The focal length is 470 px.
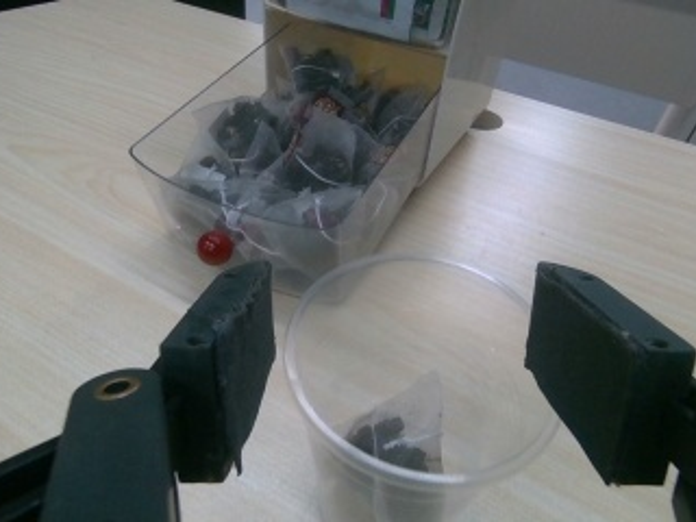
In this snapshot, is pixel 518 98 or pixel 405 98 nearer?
pixel 405 98

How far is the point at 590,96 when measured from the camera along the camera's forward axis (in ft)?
5.75

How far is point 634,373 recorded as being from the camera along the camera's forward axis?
67mm

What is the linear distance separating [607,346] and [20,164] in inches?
14.86

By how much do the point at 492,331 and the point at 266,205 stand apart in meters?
0.13

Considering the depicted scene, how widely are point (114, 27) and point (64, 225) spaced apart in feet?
1.21

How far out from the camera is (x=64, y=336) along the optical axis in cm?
22.7

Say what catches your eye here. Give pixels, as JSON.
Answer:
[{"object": "clear plastic cup", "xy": [420, 368]}]

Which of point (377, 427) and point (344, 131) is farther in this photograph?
point (344, 131)

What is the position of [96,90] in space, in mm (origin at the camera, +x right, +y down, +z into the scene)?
(-222, -151, 420)

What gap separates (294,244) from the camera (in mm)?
221

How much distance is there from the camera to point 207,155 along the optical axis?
27.6cm

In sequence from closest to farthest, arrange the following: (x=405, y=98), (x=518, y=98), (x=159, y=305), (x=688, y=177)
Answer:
(x=159, y=305), (x=405, y=98), (x=688, y=177), (x=518, y=98)

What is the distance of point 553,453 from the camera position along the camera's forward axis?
200mm

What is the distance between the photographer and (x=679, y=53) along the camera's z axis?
1.28 metres

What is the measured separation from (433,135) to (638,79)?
56.10 inches

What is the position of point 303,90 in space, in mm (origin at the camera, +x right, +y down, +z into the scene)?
(-27, -106, 294)

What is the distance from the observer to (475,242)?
301 millimetres
